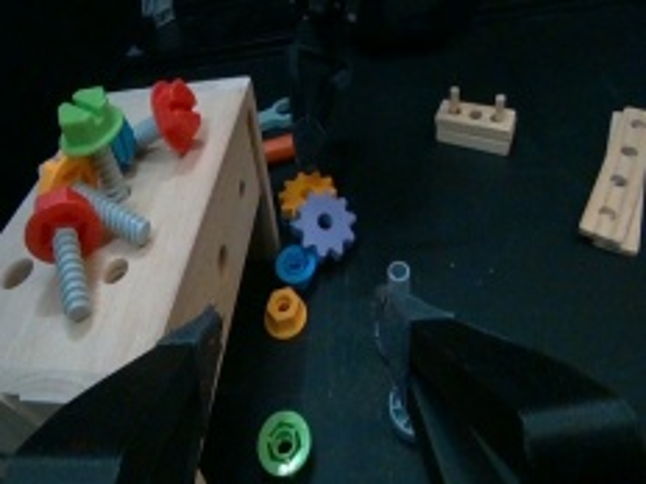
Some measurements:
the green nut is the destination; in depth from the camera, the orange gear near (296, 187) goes closer
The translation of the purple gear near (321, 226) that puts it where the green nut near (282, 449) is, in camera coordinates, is 33mm left, 111mm down and 118mm back.
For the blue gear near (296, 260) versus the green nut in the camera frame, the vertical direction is up.
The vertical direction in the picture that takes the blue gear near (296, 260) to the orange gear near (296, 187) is up.
